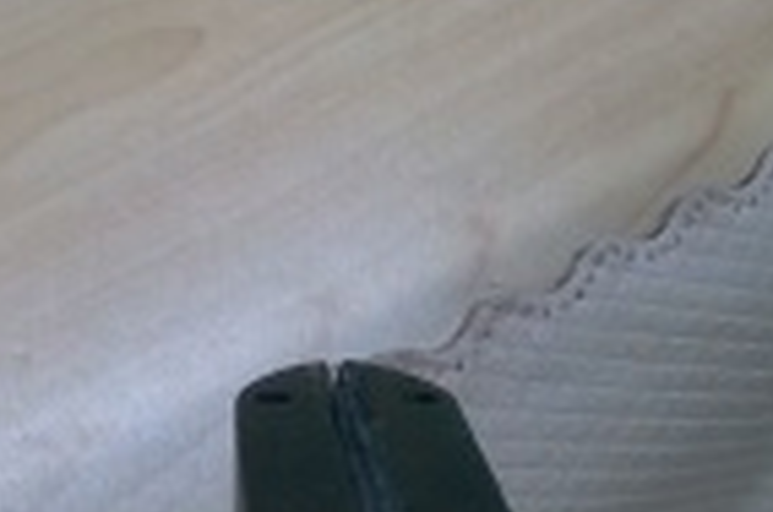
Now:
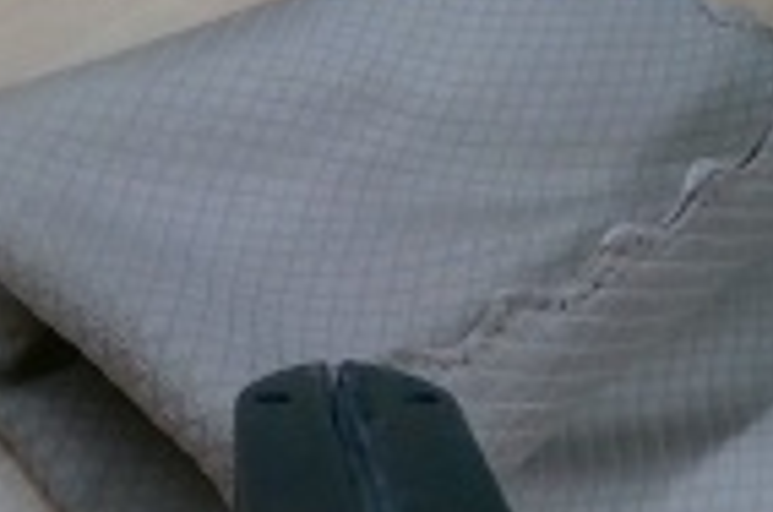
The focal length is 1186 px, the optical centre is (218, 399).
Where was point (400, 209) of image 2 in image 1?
out of view
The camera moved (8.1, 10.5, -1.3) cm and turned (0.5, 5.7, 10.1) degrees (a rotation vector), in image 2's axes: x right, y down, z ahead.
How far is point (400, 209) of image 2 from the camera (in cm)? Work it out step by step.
Same point in image 1: out of view, so can't triangulate
Depth ≈ 13.9 cm
